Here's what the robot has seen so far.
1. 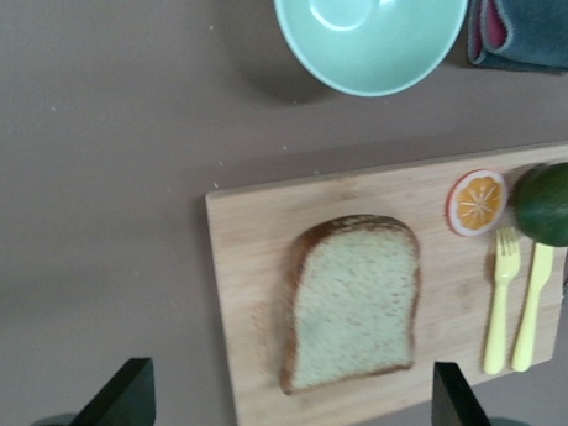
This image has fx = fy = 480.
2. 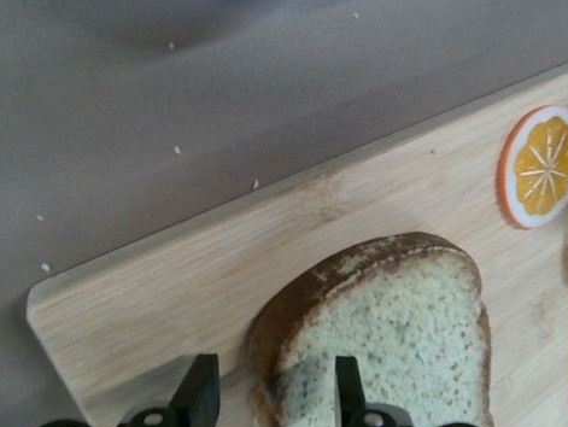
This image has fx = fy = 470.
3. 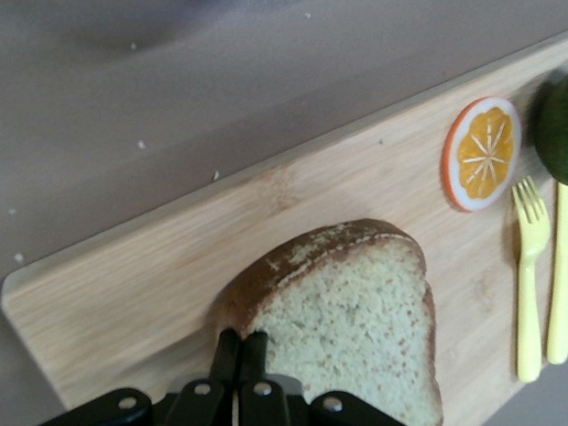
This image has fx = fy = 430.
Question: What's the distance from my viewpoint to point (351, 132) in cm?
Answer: Maybe 18.0 cm.

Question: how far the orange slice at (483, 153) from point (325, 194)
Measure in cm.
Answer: About 9.4 cm.

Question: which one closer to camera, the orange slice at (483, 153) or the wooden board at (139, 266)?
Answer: The wooden board is the nearer one.

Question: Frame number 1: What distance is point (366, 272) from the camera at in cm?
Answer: Maybe 36.1 cm.

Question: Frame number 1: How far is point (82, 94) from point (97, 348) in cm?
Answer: Straight line: 18.0 cm.

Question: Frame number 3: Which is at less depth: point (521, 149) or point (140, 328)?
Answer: Looks like point (140, 328).

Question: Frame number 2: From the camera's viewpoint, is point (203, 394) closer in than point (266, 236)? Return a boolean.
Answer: true

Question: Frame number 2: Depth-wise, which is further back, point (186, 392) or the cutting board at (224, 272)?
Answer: The cutting board at (224, 272) is farther.

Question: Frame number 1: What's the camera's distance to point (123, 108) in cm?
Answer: Its depth is about 30.4 cm.

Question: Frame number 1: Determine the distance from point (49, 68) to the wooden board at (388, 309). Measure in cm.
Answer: roughly 28.8 cm

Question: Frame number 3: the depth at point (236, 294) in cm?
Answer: 16.1 cm, roughly.

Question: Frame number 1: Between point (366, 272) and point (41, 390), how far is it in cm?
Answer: They're about 24.9 cm apart.

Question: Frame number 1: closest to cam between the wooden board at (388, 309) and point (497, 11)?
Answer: The nearer one is point (497, 11).

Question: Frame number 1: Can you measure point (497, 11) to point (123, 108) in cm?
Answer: The distance is about 26.0 cm.

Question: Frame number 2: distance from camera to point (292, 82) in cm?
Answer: Roughly 16.7 cm.

